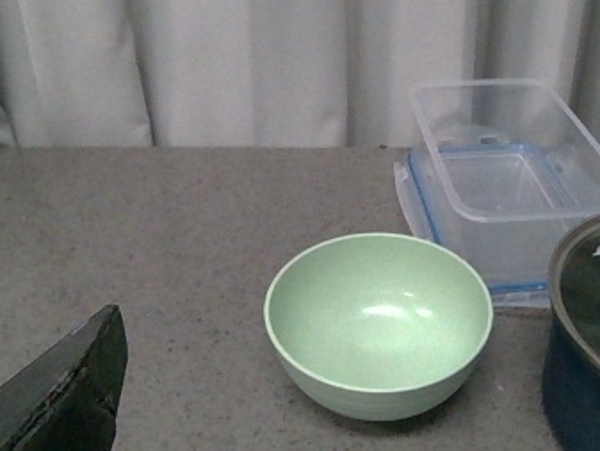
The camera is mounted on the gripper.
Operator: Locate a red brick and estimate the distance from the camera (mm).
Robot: I can't spot any red brick.
